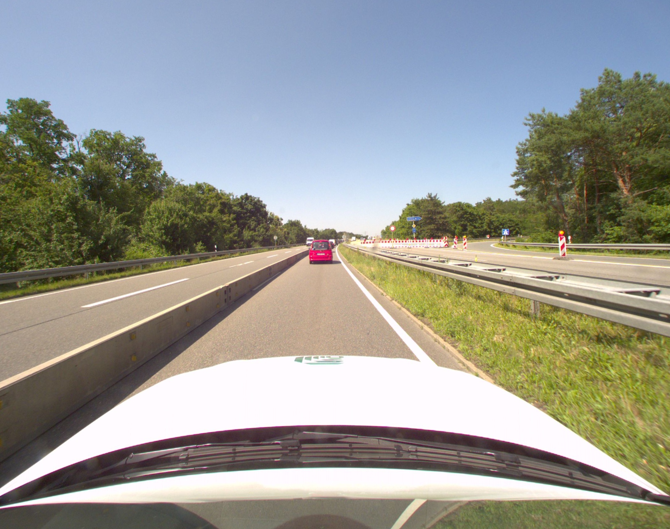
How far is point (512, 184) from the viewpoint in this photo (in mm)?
40416

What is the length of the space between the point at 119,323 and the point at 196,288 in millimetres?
4395

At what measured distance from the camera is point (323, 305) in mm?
7385

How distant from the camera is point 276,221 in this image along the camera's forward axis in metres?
66.0

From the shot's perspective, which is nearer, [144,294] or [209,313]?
[209,313]

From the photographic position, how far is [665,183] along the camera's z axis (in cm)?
2566

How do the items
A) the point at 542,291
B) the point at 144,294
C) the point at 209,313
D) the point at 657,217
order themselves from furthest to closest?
1. the point at 657,217
2. the point at 144,294
3. the point at 209,313
4. the point at 542,291

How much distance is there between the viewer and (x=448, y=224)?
239ft

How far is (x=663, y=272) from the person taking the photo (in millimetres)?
10209

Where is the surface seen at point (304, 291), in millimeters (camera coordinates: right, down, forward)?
(-977, 802, 9367)

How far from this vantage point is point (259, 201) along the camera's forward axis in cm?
6683

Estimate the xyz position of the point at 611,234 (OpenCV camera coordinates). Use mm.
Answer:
(22666, -2571, 26538)

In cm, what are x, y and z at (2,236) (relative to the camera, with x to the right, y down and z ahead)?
(-1288, -107, 1081)

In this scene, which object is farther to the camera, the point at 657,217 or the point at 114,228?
the point at 657,217

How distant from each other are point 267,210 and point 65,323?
6275cm

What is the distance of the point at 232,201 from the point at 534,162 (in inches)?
2039

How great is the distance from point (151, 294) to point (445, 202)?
7284cm

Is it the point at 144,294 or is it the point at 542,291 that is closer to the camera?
the point at 542,291

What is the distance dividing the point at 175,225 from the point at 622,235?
38147mm

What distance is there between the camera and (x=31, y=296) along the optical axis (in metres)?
8.98

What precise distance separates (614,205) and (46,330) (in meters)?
36.2

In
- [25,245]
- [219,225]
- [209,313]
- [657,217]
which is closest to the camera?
[209,313]

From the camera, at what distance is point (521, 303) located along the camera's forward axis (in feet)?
18.2
